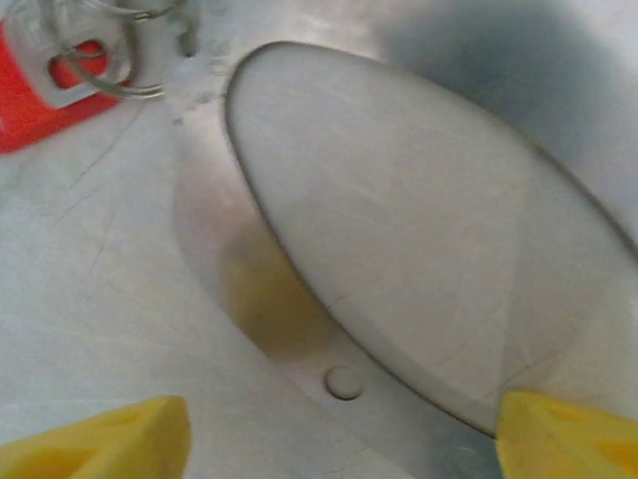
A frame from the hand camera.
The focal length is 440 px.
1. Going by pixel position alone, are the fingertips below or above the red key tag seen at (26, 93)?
The fingertips appear below the red key tag seen at (26, 93) in the image.
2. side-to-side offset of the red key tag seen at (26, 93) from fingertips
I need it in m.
0.065 m left, approximately.
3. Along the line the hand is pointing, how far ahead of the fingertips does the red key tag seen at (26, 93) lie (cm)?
I'd say 2.7 cm.
